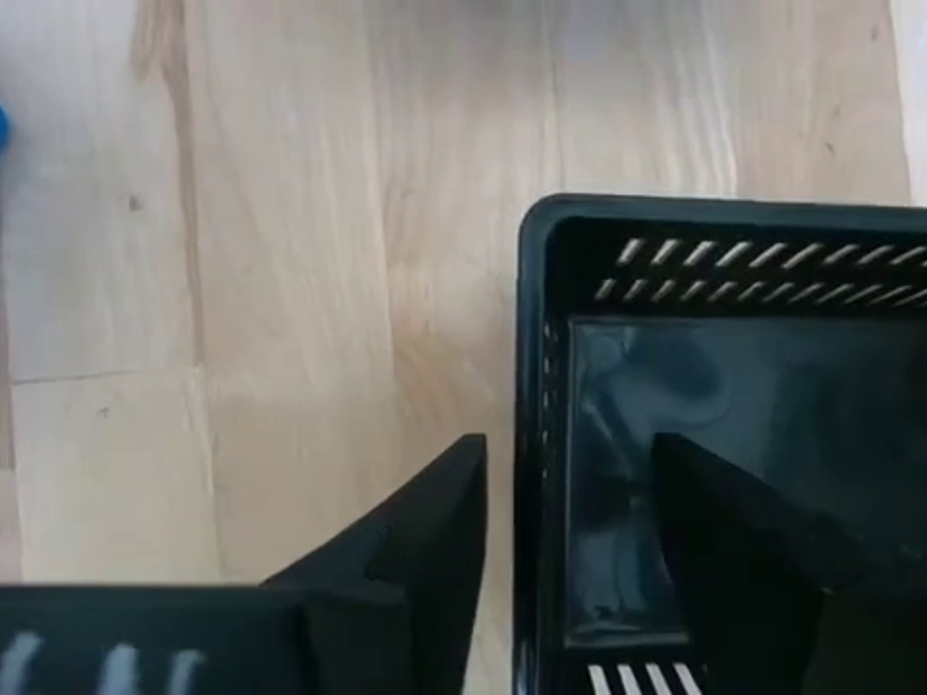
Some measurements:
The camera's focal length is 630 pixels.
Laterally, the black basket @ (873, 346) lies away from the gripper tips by 8.1 centimeters right.
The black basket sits 15.6 centimeters from the camera.
